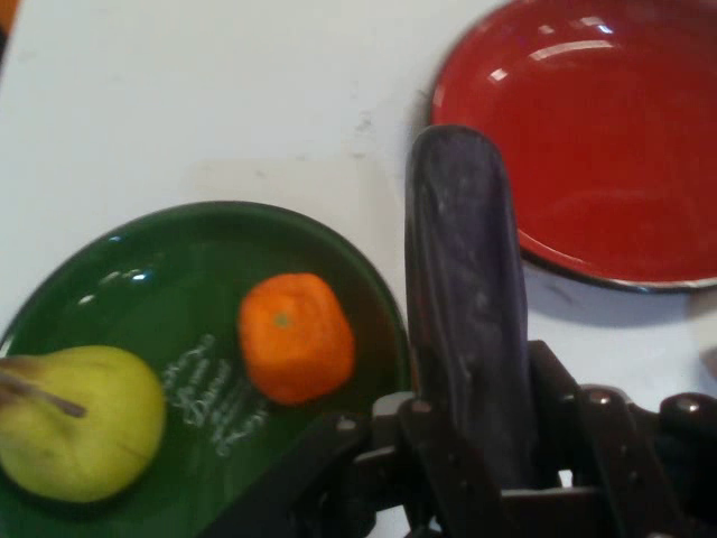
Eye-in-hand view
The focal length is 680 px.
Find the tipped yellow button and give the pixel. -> Not in view
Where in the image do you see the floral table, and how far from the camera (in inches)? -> Floral table not visible
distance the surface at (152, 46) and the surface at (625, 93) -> Around 13.4 inches
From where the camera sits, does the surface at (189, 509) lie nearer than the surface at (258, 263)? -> Yes
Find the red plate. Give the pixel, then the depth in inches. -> (593, 135), 17.4 inches
